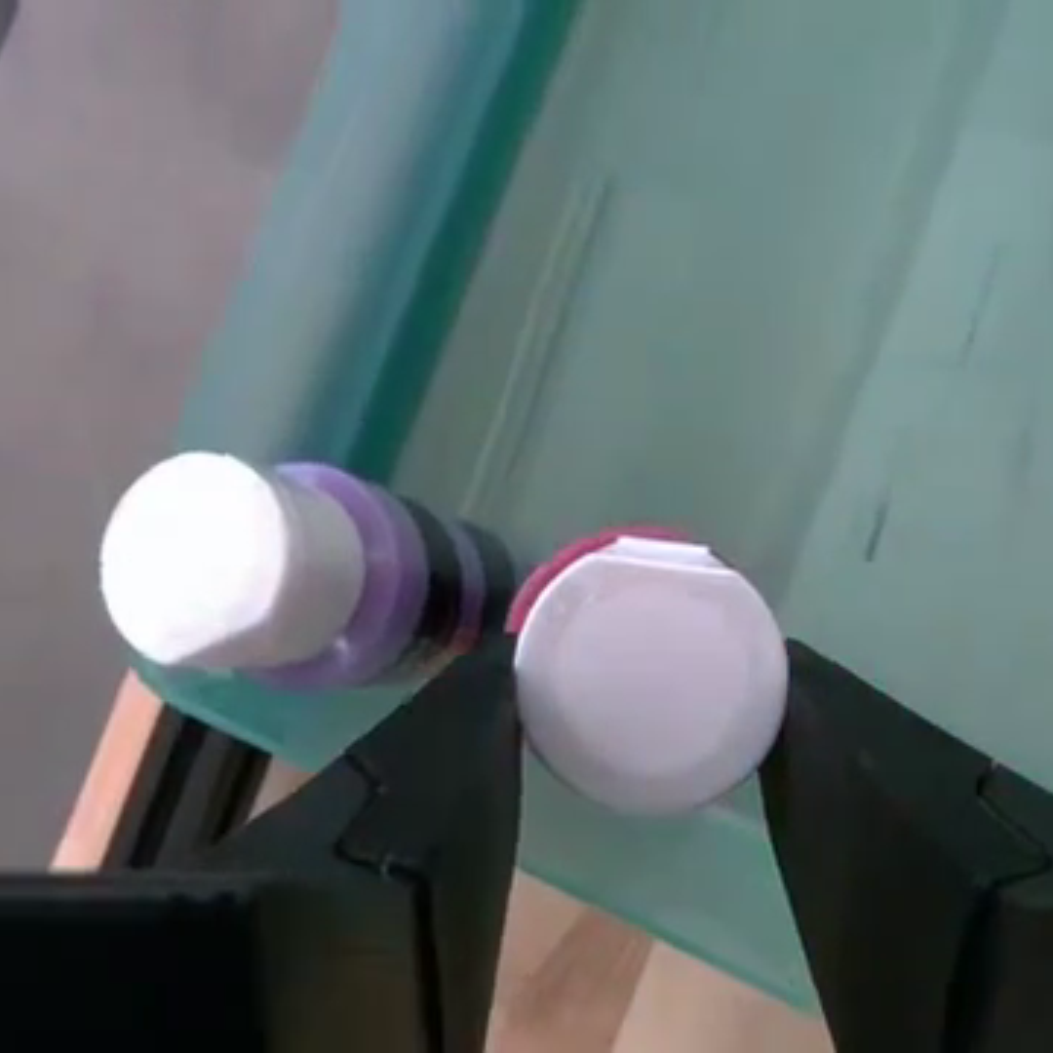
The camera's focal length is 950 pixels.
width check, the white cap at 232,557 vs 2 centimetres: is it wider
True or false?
true
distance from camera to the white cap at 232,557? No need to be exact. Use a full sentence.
Along the camera's viewing axis, the white cap at 232,557 is 11 centimetres out.
